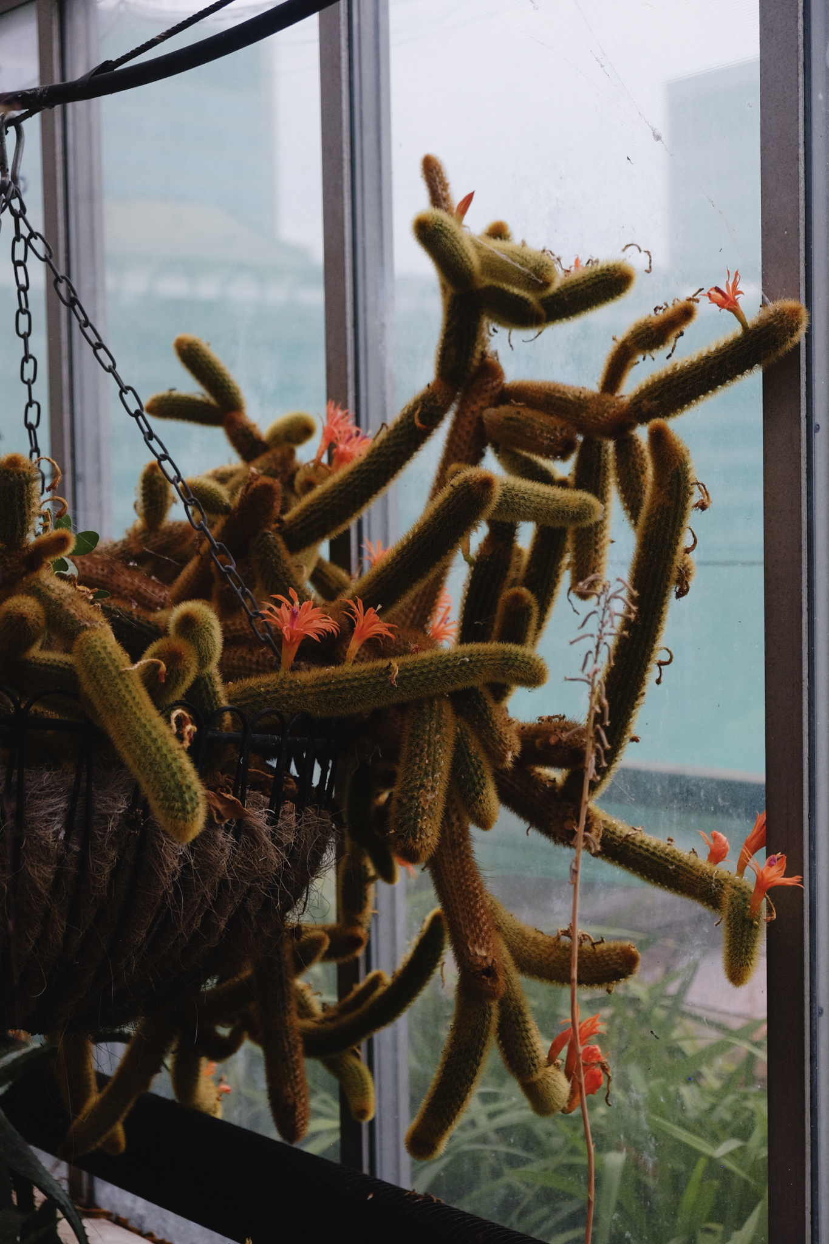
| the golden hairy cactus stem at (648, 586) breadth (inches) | 1.0 |
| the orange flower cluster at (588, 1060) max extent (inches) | 2.2 |
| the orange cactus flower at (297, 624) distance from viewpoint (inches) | 39.0 |
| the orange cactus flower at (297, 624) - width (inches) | 1.7 |
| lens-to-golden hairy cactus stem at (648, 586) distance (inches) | 39.3 |
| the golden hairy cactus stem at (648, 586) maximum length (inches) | 8.9 |
